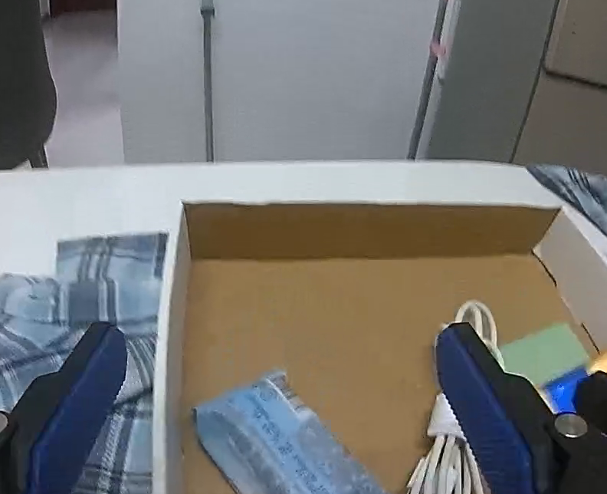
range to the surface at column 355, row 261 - 27 centimetres
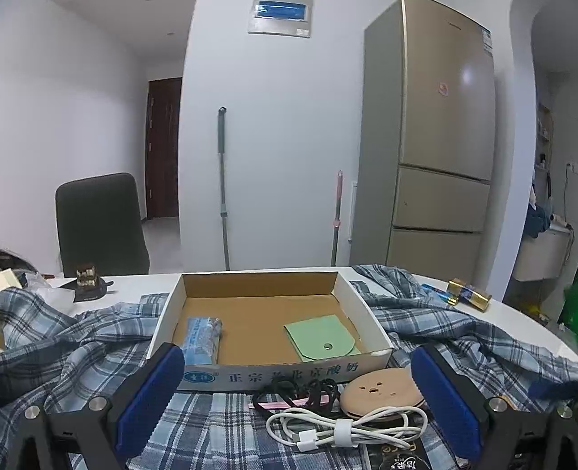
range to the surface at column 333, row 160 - 144 centimetres
